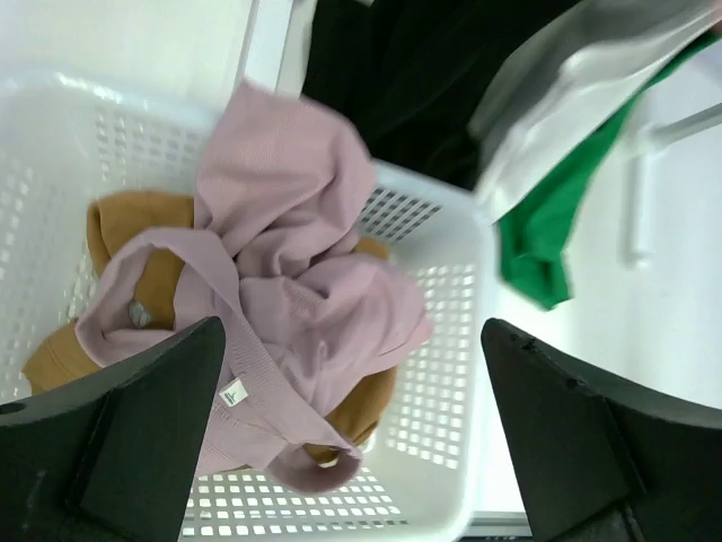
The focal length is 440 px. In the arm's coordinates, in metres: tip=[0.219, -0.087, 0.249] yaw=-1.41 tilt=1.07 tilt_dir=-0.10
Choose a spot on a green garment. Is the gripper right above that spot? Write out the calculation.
Green garment: pixel (535, 230)
Where the gripper would land: (266, 334)
Offset right in the picture ~ 0.293 m
Offset up in the picture ~ 0.114 m
Picture right, in the arm's axes = (cos(yaw), sin(yaw)) = (cos(-1.41), sin(-1.41)) = (0.160, -0.987)
Picture up, in the arm's axes = (-sin(yaw), cos(yaw)) = (0.987, 0.160)
Move = offset right * picture right + offset up * picture up = 0.293 * (0.160, -0.987) + 0.114 * (0.987, 0.160) = (0.159, -0.271) m
Target = tip + move = (0.219, -0.087) + (0.159, -0.271) = (0.378, -0.358) m
Length of the move = sqrt(0.159**2 + (-0.271)**2) = 0.314 m
Lined up (within 0.02 m)? 0.314 >= 0.02, so no
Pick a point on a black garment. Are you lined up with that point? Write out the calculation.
Black garment: pixel (404, 67)
Where the gripper would land: (266, 334)
Offset right in the picture ~ 0.113 m
Offset up in the picture ~ 0.227 m
Picture right, in the arm's axes = (cos(yaw), sin(yaw)) = (cos(-1.41), sin(-1.41)) = (0.160, -0.987)
Picture up, in the arm's axes = (-sin(yaw), cos(yaw)) = (0.987, 0.160)
Move = offset right * picture right + offset up * picture up = 0.113 * (0.160, -0.987) + 0.227 * (0.987, 0.160) = (0.242, -0.075) m
Target = tip + move = (0.219, -0.087) + (0.242, -0.075) = (0.461, -0.162) m
Length of the move = sqrt(0.242**2 + (-0.075)**2) = 0.253 m
Lined up (within 0.02 m)? 0.253 >= 0.02, so no
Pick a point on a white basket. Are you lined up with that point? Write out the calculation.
White basket: pixel (81, 140)
Where the gripper would land: (266, 334)
Offset right in the picture ~ -0.114 m
Offset up in the picture ~ 0.120 m
Picture right, in the arm's axes = (cos(yaw), sin(yaw)) = (cos(-1.41), sin(-1.41)) = (0.160, -0.987)
Picture up, in the arm's axes = (-sin(yaw), cos(yaw)) = (0.987, 0.160)
Move = offset right * picture right + offset up * picture up = -0.114 * (0.160, -0.987) + 0.120 * (0.987, 0.160) = (0.100, 0.132) m
Target = tip + move = (0.219, -0.087) + (0.100, 0.132) = (0.319, 0.045) m
Length of the move = sqrt(0.100**2 + 0.132**2) = 0.166 m
Lined up (within 0.02 m)? 0.166 >= 0.02, so no
